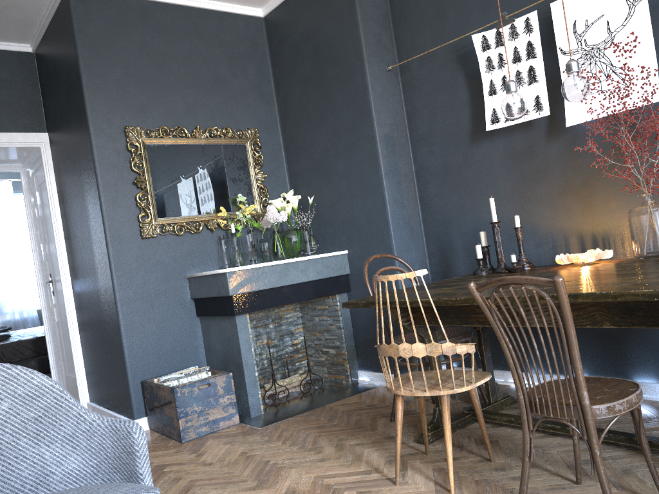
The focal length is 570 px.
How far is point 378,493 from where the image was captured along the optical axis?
2255 millimetres

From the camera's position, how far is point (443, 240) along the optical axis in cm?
382

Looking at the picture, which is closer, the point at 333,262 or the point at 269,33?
the point at 333,262

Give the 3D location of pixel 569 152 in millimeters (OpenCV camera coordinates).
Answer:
(1285, -557, 3058)

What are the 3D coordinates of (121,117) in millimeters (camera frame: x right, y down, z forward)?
(-1408, -942, 3873)

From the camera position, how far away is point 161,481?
276cm

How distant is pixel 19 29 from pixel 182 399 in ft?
10.2

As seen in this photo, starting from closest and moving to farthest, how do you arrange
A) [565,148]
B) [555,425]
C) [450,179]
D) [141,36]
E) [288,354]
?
1. [555,425]
2. [565,148]
3. [450,179]
4. [141,36]
5. [288,354]

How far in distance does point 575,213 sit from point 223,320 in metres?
2.24

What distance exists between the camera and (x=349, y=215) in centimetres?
409

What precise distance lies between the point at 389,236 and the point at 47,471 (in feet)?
8.47

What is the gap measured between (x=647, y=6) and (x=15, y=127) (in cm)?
437

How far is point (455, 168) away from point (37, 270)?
3985 mm

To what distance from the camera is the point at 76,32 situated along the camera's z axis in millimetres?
3741

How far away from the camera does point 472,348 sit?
7.30ft

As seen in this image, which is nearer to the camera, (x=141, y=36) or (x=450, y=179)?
(x=450, y=179)

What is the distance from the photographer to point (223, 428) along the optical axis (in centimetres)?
349

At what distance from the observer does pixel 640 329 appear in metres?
2.88

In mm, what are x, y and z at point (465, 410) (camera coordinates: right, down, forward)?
(700, 796, 2936)

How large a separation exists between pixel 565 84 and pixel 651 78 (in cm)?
58

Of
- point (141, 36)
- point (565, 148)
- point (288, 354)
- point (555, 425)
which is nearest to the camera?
point (555, 425)

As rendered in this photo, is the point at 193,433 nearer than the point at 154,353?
Yes

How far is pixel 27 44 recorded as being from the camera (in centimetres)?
459
